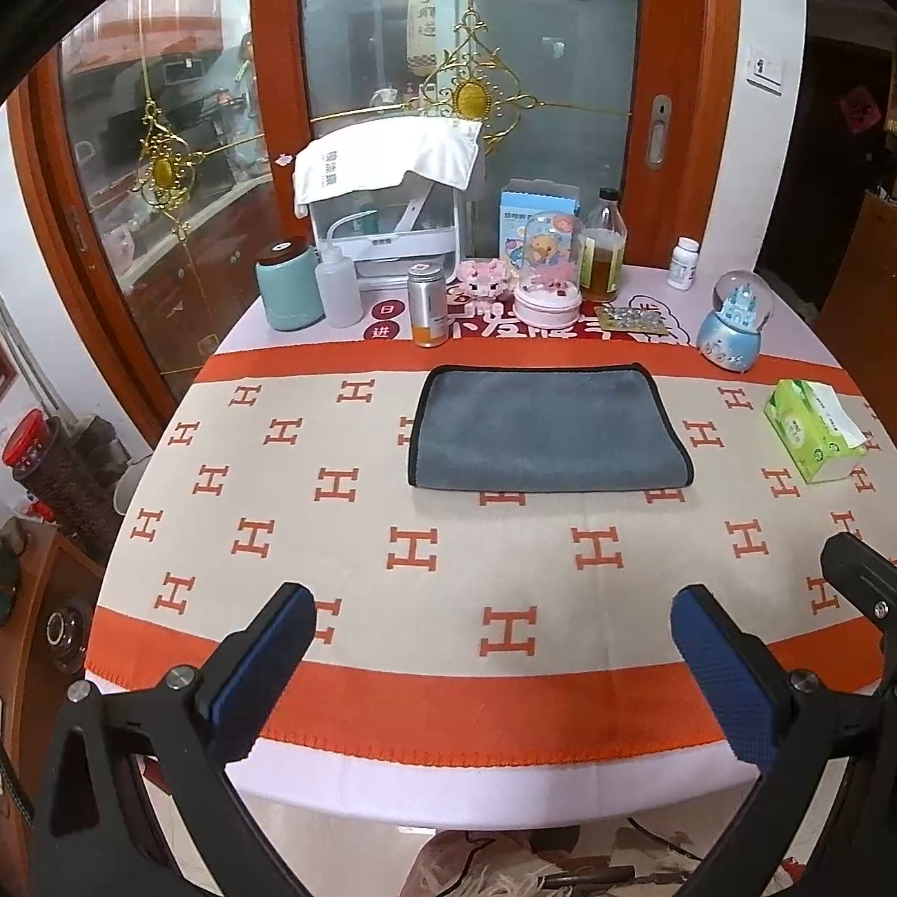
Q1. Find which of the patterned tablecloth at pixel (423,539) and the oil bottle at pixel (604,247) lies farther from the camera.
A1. The oil bottle

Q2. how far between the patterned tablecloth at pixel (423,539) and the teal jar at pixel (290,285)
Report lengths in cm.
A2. Around 45.8 cm

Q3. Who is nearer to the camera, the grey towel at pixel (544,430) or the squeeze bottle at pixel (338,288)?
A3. The grey towel

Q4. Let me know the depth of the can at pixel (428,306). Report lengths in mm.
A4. Around 534 mm

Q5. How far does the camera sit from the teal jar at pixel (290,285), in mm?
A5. Around 562 mm

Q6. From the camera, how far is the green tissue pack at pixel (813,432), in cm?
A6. Around 41.4 cm

